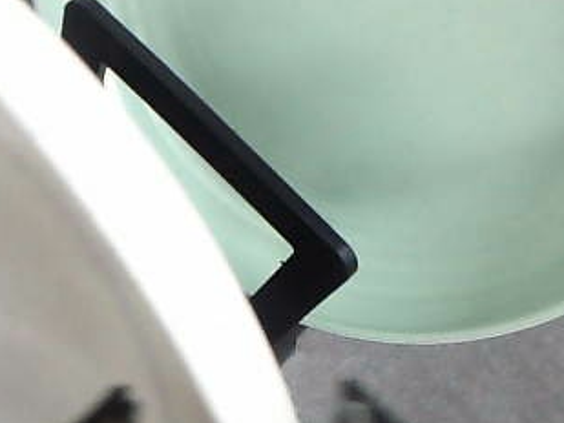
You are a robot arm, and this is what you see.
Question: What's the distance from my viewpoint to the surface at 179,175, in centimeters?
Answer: I'd estimate 26.6 cm.

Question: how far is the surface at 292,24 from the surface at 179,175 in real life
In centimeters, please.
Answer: 6.0 cm

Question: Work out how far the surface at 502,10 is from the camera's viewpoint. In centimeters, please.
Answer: Its depth is about 22.0 cm.

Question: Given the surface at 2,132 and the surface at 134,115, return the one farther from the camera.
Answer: The surface at 134,115, it's more distant.

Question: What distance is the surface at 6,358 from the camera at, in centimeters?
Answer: Maybe 16.1 cm.

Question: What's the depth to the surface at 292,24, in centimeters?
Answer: Depth: 25.2 cm.

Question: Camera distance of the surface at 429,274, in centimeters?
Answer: 24.9 cm or so.

